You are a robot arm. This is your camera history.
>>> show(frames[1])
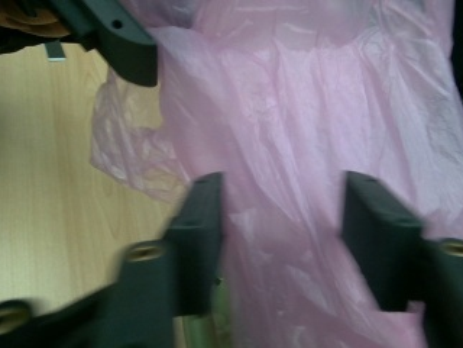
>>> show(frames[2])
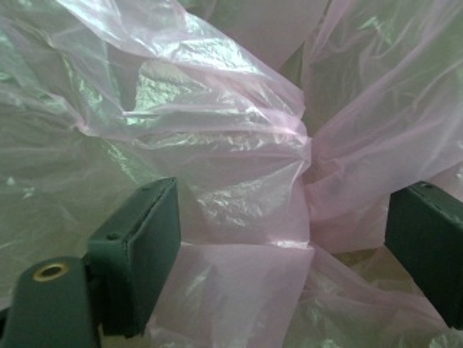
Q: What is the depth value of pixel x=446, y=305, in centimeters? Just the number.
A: 6.8
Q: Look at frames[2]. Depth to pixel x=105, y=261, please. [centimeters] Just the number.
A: 6.4
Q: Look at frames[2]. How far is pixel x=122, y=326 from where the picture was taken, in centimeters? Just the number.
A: 6.7
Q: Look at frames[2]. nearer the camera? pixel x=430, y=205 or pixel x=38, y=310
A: pixel x=38, y=310
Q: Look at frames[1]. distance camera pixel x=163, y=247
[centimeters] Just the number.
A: 6.8
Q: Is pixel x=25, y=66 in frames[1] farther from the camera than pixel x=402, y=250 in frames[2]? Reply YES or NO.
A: YES
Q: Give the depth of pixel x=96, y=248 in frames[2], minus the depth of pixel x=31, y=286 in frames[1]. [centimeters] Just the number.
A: -21.4
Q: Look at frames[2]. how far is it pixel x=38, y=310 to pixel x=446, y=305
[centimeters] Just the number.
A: 8.2
